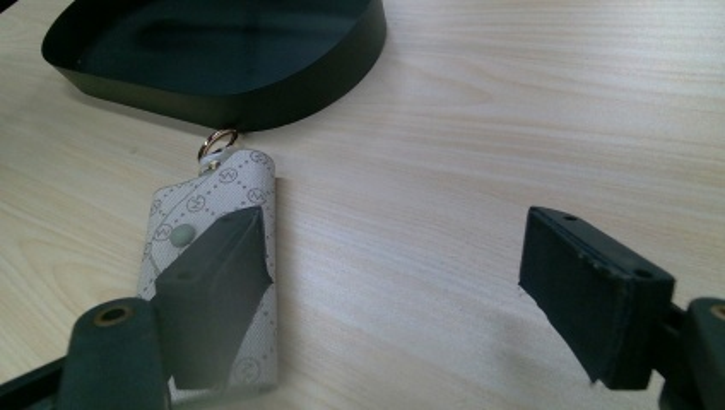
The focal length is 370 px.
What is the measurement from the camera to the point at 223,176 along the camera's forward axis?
0.17 m

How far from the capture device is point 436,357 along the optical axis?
133mm

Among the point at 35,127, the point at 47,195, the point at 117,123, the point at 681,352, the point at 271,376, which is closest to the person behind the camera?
the point at 681,352

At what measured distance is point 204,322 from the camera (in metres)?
0.07

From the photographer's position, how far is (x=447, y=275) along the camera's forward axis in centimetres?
14.7

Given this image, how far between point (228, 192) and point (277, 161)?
4.5cm

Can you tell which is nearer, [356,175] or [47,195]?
[356,175]

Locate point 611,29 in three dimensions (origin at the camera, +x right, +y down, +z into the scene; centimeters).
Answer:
(13.2, -9.3, 19.4)

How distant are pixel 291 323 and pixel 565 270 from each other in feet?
0.36

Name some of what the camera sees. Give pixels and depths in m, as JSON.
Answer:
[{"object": "pouch", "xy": [192, 212], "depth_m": 0.160}]

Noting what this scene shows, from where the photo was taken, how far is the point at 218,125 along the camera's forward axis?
0.734 feet

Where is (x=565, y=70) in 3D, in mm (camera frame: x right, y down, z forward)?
(104, -69, 188)

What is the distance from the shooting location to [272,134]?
0.706 feet

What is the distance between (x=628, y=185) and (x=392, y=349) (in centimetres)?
11.5

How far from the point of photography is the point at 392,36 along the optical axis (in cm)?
23.6

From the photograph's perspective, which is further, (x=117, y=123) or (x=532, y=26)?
(x=117, y=123)

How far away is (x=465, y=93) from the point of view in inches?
7.70

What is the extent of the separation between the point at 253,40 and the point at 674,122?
0.26 m
